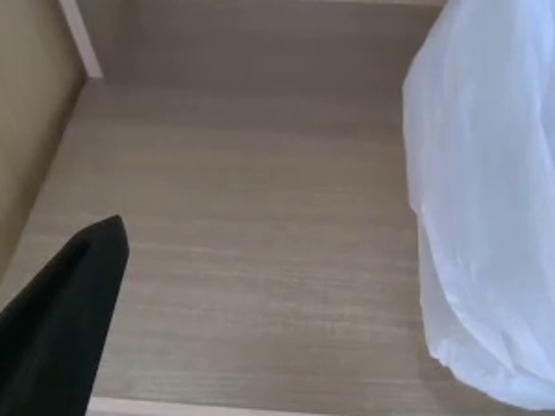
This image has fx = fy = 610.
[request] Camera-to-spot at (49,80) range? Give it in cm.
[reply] about 58.3cm
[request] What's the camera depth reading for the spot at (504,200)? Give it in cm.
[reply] about 35.5cm
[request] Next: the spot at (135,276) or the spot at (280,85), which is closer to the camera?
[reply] the spot at (135,276)
